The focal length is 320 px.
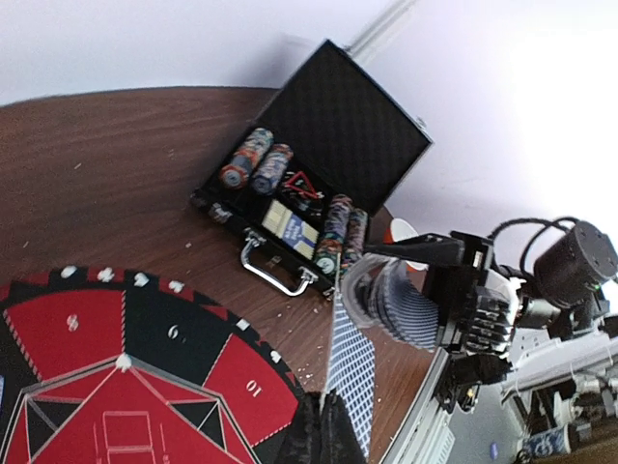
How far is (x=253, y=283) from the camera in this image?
424mm

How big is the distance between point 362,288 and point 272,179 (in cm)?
31.9

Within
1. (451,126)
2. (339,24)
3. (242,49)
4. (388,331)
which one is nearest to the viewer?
(388,331)

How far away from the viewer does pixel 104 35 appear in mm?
312

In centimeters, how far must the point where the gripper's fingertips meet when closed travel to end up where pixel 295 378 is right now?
32.3

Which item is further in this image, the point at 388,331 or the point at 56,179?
the point at 56,179

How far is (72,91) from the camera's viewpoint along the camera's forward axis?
0.348m

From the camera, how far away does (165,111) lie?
0.456 metres

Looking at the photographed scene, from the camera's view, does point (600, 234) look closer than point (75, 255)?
Yes

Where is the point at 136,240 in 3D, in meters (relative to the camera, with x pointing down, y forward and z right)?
(-0.001, 0.338, -0.211)

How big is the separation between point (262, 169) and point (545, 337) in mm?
575

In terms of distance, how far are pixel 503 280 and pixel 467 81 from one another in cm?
60.8

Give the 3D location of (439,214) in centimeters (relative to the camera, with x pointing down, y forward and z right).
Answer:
(-6.8, 77.2, 30.4)

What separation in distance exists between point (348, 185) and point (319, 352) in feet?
1.056

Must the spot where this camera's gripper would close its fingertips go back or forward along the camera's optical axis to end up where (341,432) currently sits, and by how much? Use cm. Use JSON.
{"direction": "back", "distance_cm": 2.5}

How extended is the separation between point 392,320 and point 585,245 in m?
0.173

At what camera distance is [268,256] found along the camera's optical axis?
0.457 meters

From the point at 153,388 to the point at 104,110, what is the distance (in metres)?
0.378

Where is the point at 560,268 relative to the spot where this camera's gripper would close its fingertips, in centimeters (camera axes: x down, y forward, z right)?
(-3.0, 12.0, 19.7)

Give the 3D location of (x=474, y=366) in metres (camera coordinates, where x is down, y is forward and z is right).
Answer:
(0.263, 0.593, 0.328)

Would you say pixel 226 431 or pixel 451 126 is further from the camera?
pixel 451 126

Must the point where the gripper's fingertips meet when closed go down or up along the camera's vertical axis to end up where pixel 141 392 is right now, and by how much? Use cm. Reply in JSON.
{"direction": "down", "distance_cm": 9.7}

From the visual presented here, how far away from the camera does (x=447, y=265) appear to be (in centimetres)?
23.6

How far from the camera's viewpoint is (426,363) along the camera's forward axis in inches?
23.37

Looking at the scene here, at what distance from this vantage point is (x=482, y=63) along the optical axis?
592 millimetres

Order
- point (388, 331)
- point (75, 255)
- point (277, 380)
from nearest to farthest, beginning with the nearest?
point (388, 331)
point (75, 255)
point (277, 380)

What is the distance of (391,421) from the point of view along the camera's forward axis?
1.509ft
